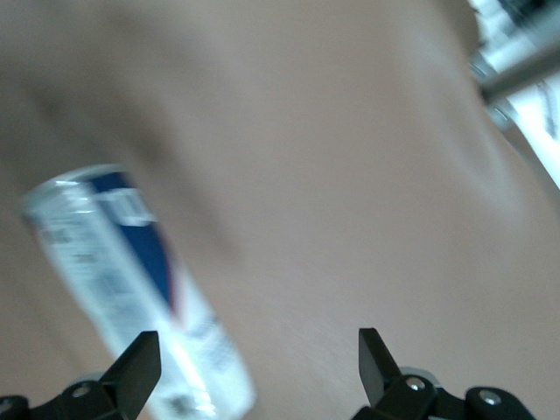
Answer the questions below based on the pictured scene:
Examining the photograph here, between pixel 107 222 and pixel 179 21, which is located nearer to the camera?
pixel 107 222

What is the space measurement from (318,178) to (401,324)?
17.1 centimetres

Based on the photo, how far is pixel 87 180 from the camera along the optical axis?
224 mm

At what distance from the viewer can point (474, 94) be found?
383 millimetres

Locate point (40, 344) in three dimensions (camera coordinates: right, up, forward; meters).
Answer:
(-0.198, -0.109, 0.274)

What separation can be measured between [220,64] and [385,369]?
30.3cm

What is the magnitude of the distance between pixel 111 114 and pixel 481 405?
1.071ft

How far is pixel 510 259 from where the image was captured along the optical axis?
37.7 centimetres

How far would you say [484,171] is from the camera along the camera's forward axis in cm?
37.8

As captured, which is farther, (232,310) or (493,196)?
(493,196)

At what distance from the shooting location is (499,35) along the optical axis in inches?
14.49

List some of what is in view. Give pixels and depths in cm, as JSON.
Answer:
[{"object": "can", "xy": [131, 289], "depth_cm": 22.2}]

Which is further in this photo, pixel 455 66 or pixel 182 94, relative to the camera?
pixel 455 66

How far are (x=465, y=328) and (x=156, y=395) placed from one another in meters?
0.310

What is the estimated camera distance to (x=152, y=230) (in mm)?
249

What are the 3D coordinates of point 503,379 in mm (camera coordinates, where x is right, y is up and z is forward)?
(240, -182, 363)

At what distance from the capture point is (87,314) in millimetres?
285

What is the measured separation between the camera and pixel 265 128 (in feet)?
1.081
